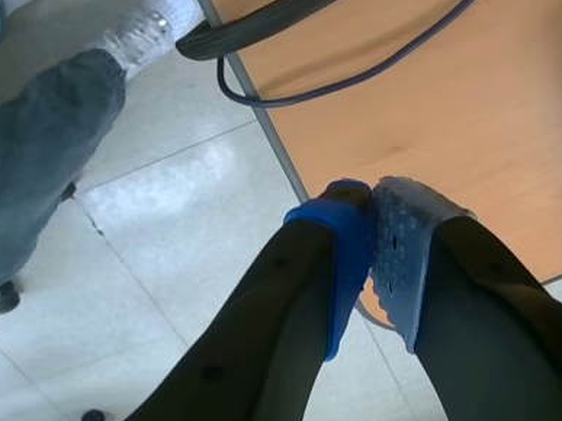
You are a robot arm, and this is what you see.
I need the actual distance from the spot at (192, 127) to the spot at (64, 397), not the on-screen one. Use feet. approximately 3.0ft
I need the actual distance from the spot at (333, 381) to the spot at (7, 293), not the on-screen one. Use feet. approximately 2.7ft
I need the actual distance from the spot at (516, 305) to the spot at (231, 218), not the on-screen one. Use feet. approximately 4.0ft
Camera-to-spot at (7, 293) range? Use feet. approximately 4.5ft
